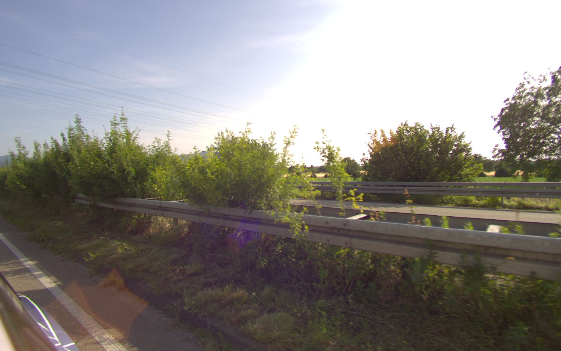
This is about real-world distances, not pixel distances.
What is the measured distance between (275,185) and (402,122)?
1422 centimetres

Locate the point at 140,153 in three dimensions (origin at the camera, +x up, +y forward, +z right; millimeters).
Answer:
(494, 6931, -3228)

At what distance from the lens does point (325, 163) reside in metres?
4.20

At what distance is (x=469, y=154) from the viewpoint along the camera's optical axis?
1398 centimetres

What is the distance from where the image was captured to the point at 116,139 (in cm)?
712

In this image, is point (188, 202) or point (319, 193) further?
point (188, 202)

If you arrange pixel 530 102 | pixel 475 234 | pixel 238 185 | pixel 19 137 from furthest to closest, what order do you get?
pixel 530 102
pixel 19 137
pixel 238 185
pixel 475 234

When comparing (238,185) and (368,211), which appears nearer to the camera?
(368,211)

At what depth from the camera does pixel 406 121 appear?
15.7 m

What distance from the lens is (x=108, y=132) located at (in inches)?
284

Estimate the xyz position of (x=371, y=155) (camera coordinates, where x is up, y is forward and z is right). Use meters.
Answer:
(2.75, 43.97, 14.45)

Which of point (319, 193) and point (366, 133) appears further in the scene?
point (366, 133)

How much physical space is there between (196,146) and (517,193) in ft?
38.0

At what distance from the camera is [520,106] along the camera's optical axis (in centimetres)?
2697

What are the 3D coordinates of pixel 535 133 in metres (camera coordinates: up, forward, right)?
(3.73, 27.62, 24.57)

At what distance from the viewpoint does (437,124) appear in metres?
14.4

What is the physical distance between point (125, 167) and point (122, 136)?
80cm

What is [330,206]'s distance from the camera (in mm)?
4063

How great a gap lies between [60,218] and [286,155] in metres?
9.31

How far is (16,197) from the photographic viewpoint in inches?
692

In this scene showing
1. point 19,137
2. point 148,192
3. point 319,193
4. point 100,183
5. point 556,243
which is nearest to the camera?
point 556,243

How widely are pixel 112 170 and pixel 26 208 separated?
10.1 metres

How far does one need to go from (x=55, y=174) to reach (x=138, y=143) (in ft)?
12.9
